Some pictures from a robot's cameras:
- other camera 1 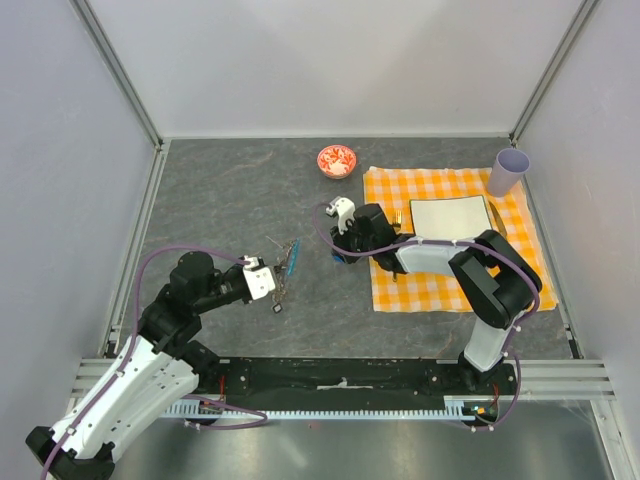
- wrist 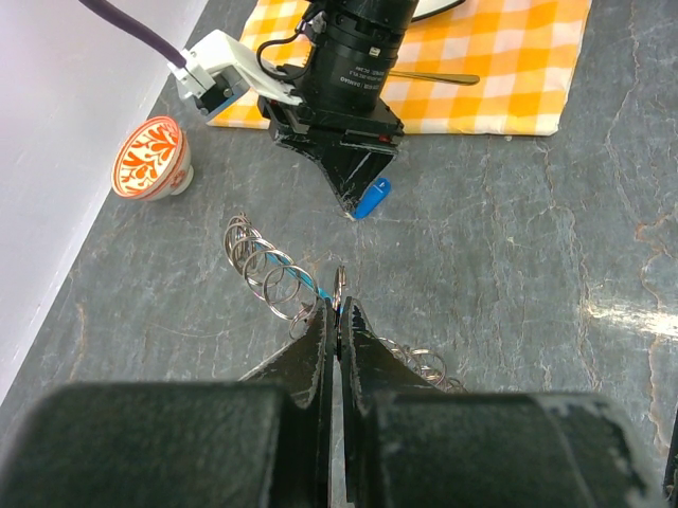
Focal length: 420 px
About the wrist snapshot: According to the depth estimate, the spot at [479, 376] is 30.9 cm from the camera.
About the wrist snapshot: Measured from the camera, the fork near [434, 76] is 41.6 cm away.
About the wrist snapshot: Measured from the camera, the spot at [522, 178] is 34.6 cm away.
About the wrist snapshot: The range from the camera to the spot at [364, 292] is 37.5 cm.
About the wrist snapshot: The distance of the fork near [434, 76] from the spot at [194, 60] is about 25.8 cm.
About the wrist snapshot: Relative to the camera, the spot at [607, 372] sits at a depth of 27.6 cm.
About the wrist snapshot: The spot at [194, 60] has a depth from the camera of 24.3 cm.
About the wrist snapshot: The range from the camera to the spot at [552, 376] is 28.9 cm.
